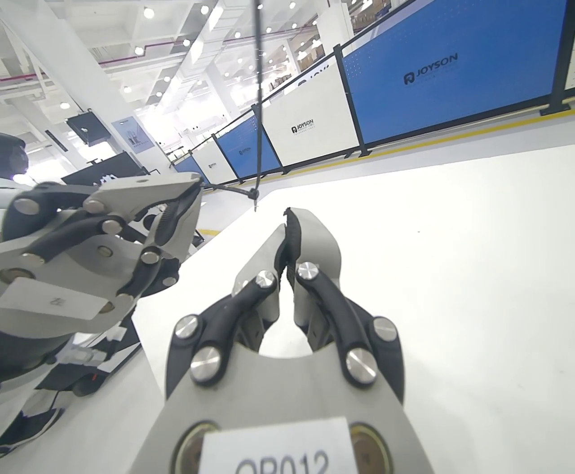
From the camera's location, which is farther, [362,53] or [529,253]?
[362,53]

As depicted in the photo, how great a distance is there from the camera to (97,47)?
451.1 cm

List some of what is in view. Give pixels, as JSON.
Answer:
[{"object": "zip tie", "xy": [255, 193]}]

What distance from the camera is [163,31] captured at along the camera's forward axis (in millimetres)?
4870

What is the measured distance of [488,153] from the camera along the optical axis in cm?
132.8

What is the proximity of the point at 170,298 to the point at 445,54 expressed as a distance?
2308 millimetres

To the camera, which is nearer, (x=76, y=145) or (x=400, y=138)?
(x=400, y=138)

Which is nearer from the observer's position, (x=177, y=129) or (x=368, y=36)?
(x=368, y=36)

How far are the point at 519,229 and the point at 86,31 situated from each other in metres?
7.517

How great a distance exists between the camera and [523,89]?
141.9cm

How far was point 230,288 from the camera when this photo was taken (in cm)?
38.9

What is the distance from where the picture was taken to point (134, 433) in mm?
991

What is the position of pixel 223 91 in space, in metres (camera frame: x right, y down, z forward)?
(-2.141, -4.246, 6.303)

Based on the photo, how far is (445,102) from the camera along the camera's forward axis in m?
1.684

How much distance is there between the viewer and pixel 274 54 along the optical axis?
19.777 feet

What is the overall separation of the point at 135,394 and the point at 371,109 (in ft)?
9.462

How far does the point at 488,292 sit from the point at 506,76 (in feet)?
6.986

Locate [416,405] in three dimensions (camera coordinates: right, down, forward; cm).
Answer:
(9.8, 14.1, 15.8)
